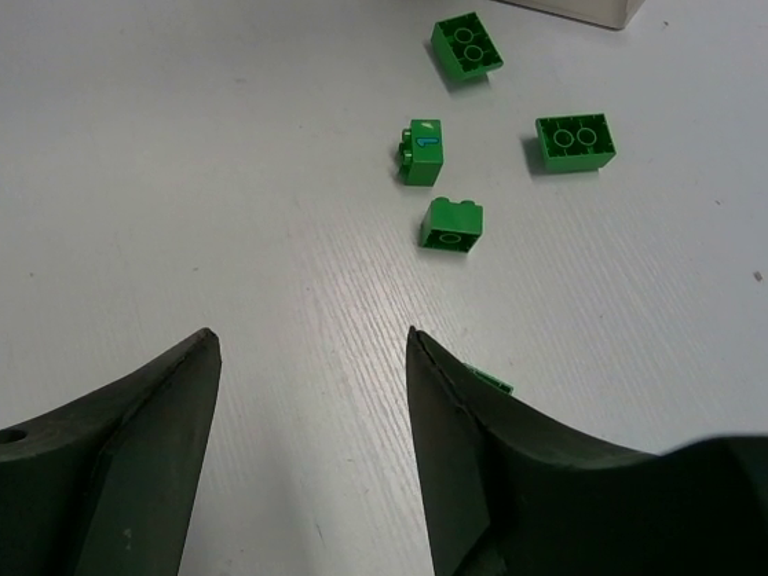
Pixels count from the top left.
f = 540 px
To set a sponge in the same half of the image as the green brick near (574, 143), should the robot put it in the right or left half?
right

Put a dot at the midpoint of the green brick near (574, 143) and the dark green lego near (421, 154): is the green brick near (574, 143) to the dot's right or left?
right

